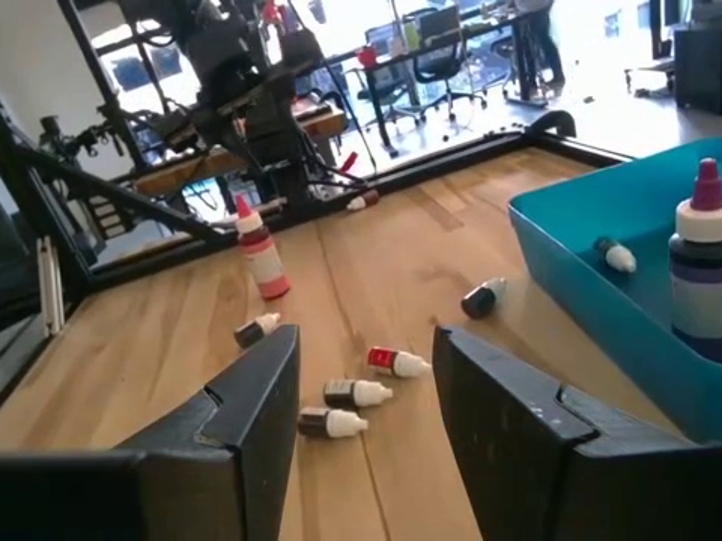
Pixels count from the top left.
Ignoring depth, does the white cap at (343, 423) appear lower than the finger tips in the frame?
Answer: Yes.
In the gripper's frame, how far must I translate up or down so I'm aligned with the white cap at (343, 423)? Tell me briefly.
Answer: Shift 15 cm down.
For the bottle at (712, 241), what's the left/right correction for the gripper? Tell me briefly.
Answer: 18 cm to the right.
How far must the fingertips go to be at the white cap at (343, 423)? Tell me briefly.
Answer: 22 cm in a straight line.
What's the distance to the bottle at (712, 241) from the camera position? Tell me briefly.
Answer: I'd say 25 cm.
